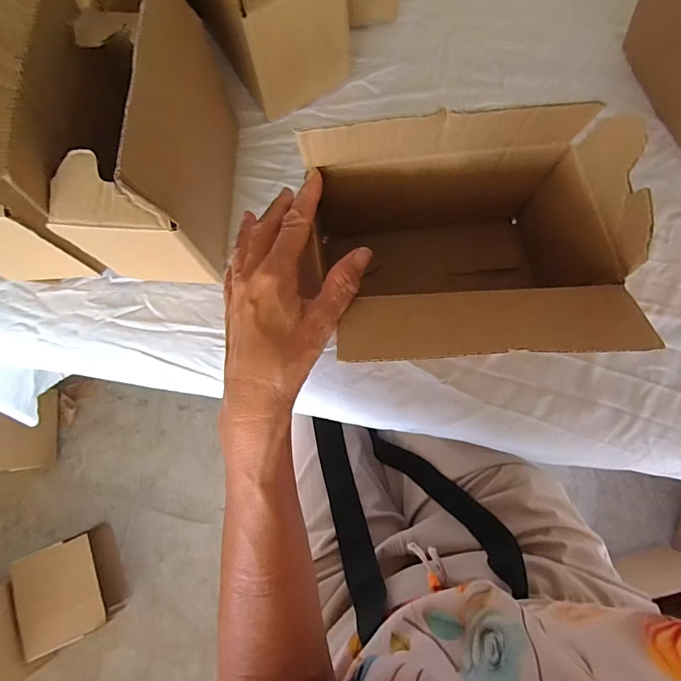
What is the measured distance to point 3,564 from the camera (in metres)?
0.946

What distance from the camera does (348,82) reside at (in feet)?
1.456

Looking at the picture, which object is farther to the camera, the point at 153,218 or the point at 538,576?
the point at 538,576

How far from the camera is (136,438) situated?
3.304 feet

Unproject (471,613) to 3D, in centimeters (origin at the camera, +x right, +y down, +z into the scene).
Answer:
(7.8, 16.4, 27.0)

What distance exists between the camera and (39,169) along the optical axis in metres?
0.276

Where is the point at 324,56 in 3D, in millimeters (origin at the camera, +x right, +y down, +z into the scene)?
(-15, -264, 391)

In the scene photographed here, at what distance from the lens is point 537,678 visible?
0.219 m

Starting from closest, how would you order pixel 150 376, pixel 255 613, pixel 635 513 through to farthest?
pixel 255 613 < pixel 150 376 < pixel 635 513

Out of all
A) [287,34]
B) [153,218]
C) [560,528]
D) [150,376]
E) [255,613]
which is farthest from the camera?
[150,376]

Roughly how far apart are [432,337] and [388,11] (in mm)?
387

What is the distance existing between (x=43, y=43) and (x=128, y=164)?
0.116 metres

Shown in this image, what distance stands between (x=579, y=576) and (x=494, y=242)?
0.287 metres

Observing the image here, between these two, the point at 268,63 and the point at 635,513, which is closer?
the point at 268,63

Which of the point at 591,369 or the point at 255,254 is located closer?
the point at 255,254

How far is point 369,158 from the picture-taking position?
0.899ft

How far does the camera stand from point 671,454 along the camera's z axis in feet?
1.176

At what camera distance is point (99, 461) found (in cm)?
100.1

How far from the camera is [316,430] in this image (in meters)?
0.504

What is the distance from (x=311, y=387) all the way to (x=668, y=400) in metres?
0.292

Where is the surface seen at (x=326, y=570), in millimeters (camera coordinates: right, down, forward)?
(-14, 219, 421)

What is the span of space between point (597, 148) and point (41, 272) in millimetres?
456

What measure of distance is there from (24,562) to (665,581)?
1235 mm
